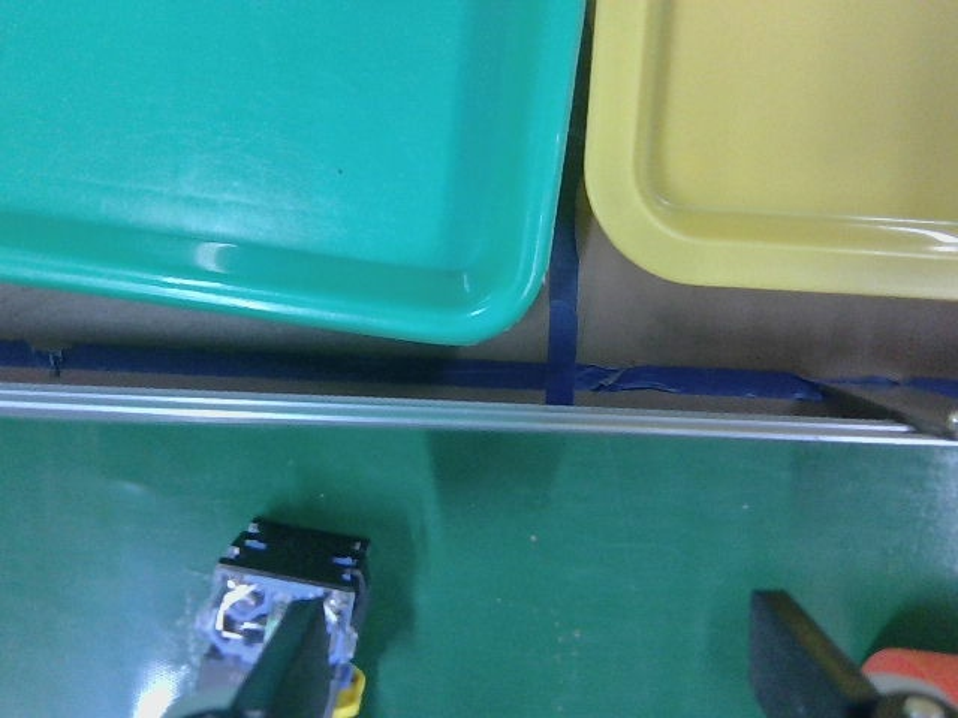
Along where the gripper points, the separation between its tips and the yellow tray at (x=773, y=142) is 8cm.
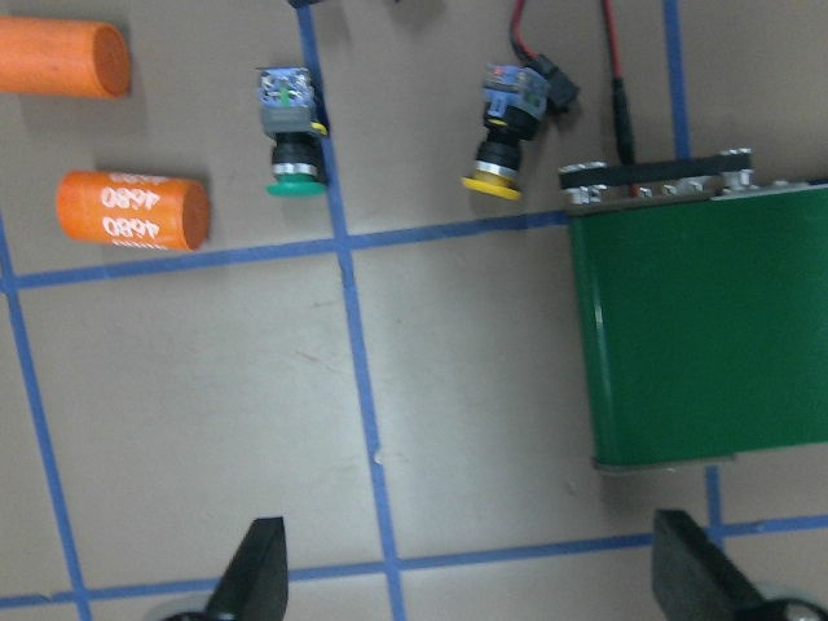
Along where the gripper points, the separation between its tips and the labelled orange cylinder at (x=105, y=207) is 22cm.
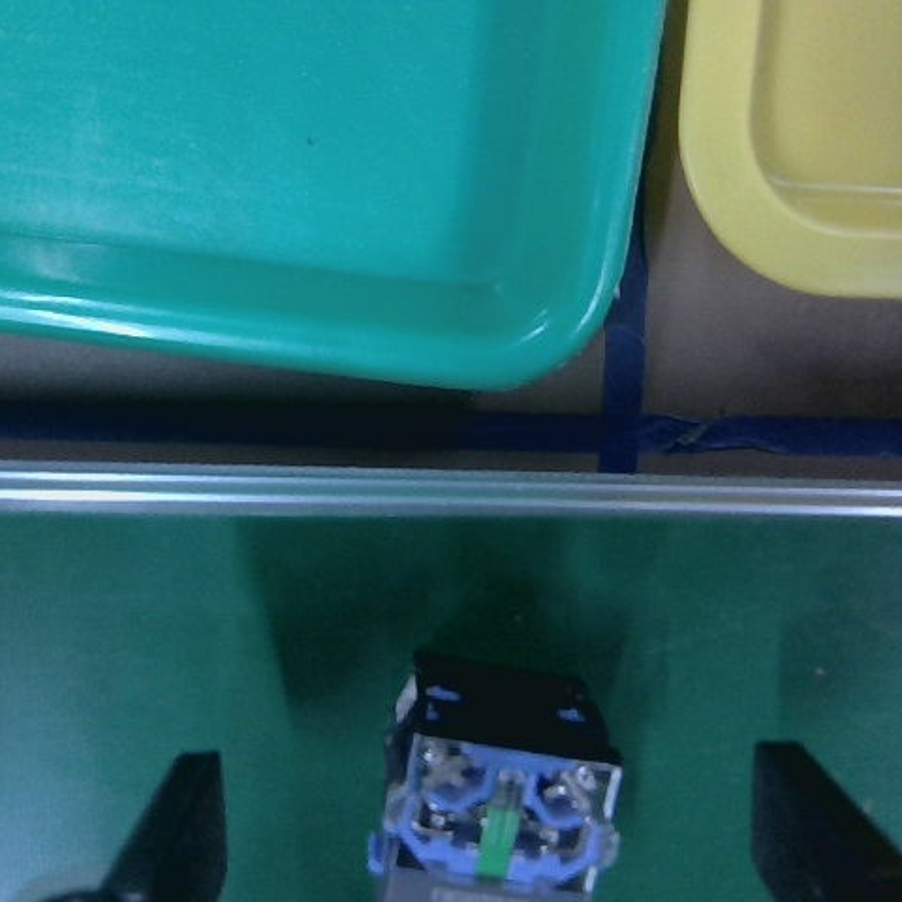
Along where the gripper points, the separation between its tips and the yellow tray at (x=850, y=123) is 6cm.
